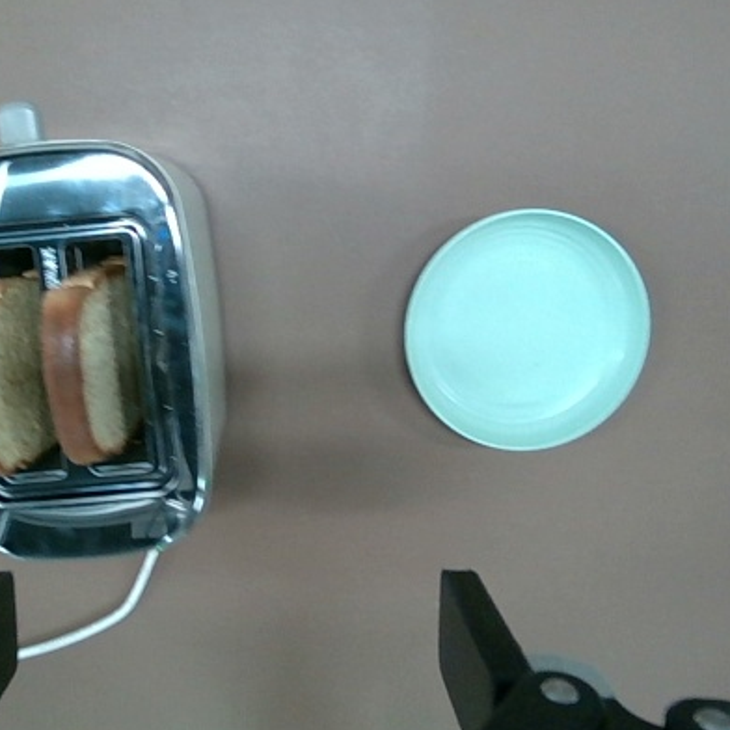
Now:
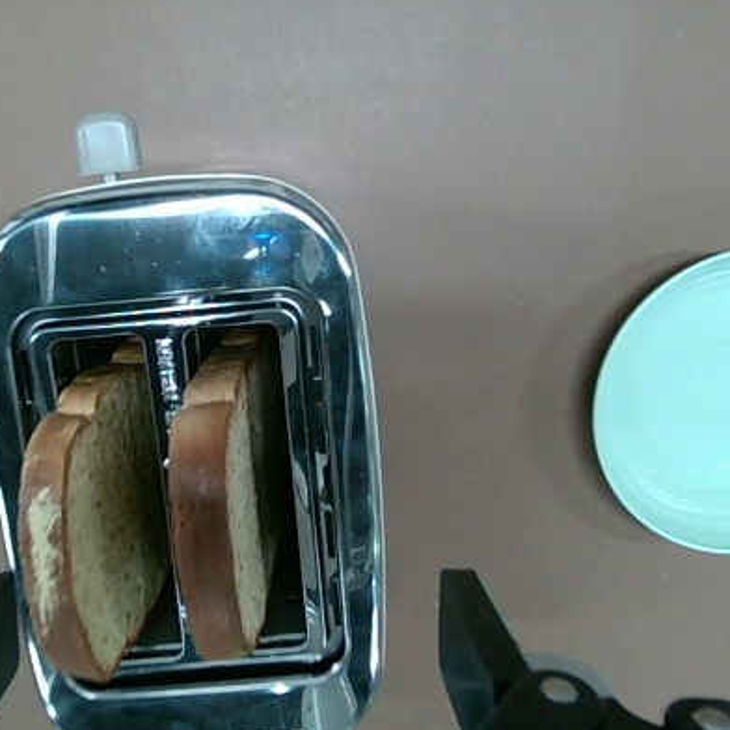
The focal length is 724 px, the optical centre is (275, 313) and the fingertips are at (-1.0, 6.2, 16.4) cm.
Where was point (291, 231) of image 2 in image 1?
[132, 177]
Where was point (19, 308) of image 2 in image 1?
out of view
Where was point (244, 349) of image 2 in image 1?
[115, 266]
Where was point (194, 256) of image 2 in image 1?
[67, 192]
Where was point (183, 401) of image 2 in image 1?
[58, 287]
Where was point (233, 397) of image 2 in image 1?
[92, 286]
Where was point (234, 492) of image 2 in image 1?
[89, 344]
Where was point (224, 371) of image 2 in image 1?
[89, 271]
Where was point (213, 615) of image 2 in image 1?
[73, 426]
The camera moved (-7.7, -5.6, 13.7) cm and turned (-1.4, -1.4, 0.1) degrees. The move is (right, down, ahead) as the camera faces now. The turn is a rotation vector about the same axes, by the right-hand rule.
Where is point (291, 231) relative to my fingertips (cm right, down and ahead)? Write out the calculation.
Same point in image 1: (132, 177)
Lens distortion: small
Without the rotation = (132, 177) rotated by (1.4, 1.4, -0.1) degrees = (149, 159)
Disparity in x = 149 - 291 = -142 px
Pixels from centre = 149 - 275 = -126 px
Depth = (focal length * move right - pixels from centre * move ahead) / disparity = (724 * (-7.7) - (-126) * 13.7) / (-142) = (-5574.8 - (-1726.2)) / (-142) = -3848.6 / (-142) = 27.1 cm
Right of the camera = (x - centre x) * depth / focal length = (291 - 275) * 27.1 / 724 = 0.6 cm
Down from the camera = (y - centre y) * depth / focal length = (231 - 313) * 27.1 / 724 = -3.1 cm
Offset = (right, down, depth) - fingertips = (0.6, -3.1, 27.1) - (-1.0, 6.2, 16.4) = (1.6, -9.3, 10.7) cm
Between the fingers? no
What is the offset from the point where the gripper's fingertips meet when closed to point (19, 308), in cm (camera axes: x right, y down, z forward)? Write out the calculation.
Same point in image 1: out of view, so can't triangulate
Depth by eye ≈ 27.0 cm
Right of the camera = (x - centre x) * depth / focal length = (19 - 275) * 27.0 / 724 = -9.5 cm
Down from the camera = (y - centre y) * depth / focal length = (308 - 313) * 27.0 / 724 = -0.2 cm
Offset = (right, down, depth) - fingertips = (-9.5, -0.2, 27.0) - (-1.0, 6.2, 16.4) = (-8.5, -6.4, 10.6) cm
Between the fingers? no
